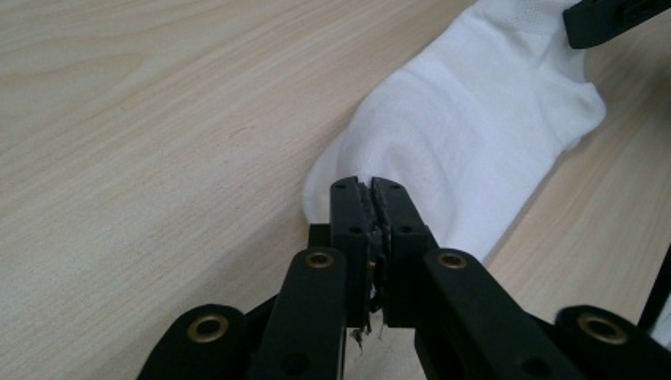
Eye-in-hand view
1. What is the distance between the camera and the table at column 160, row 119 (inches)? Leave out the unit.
5.7
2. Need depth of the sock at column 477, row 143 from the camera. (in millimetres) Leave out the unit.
153
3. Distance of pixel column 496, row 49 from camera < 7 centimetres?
no
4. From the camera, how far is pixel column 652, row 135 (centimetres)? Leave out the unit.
21.3
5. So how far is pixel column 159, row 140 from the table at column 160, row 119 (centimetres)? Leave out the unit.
1.1
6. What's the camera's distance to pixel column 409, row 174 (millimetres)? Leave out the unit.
111
